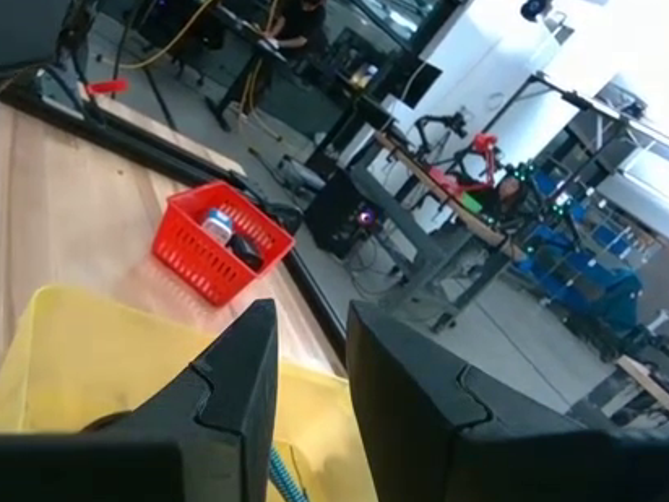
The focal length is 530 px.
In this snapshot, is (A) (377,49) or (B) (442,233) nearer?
(B) (442,233)

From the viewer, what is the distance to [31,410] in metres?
0.272

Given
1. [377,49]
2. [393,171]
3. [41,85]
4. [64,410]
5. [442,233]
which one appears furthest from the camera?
[377,49]

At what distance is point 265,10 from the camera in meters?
4.023

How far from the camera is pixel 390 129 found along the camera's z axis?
406.3 cm

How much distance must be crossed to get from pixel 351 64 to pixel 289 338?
4203 millimetres

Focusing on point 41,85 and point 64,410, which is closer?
point 64,410

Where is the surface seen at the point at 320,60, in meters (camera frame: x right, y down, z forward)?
(-0.119, -1.555, 4.288)

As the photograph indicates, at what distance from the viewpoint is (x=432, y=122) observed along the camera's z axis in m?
4.282

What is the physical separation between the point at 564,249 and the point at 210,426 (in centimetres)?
512.9

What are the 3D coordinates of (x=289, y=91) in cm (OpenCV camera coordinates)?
(-39.0, -136.9, 448.6)

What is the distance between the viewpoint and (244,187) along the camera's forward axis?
75.3 centimetres

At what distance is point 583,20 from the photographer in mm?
4540

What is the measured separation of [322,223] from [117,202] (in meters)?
3.188

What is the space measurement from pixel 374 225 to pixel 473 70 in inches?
78.11

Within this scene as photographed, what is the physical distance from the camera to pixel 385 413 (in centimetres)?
8.5

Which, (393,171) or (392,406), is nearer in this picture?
(392,406)

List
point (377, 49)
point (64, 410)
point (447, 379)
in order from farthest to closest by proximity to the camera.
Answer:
point (377, 49)
point (64, 410)
point (447, 379)

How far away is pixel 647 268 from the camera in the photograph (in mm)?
4778

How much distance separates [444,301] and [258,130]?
91.79 inches

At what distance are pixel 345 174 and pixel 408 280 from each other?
0.857 metres

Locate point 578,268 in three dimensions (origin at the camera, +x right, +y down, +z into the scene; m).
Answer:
(2.111, 0.149, 4.880)

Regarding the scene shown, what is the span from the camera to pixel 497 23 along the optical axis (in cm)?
473.6
